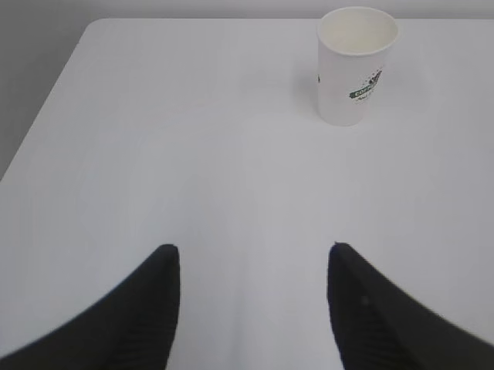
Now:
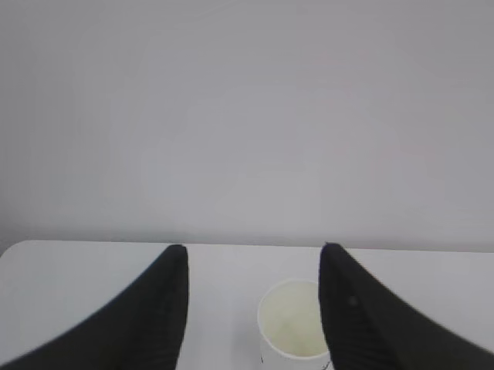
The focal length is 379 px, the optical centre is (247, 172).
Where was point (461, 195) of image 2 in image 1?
out of view
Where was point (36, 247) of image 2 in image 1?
[110, 22]
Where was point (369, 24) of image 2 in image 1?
out of view
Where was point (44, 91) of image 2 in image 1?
out of view
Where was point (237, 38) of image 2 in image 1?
out of view
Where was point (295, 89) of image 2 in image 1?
out of view
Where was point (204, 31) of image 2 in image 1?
out of view
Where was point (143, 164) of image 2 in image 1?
out of view
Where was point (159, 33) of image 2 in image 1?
out of view
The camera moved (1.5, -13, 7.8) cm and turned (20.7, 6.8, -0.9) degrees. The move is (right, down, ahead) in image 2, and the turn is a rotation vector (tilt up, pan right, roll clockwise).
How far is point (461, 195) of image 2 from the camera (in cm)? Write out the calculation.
In image 1: out of view, so can't triangulate
Estimated depth: about 56.4 cm
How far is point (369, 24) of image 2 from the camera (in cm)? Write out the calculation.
In image 1: out of view, so can't triangulate
Estimated depth: about 41.9 cm
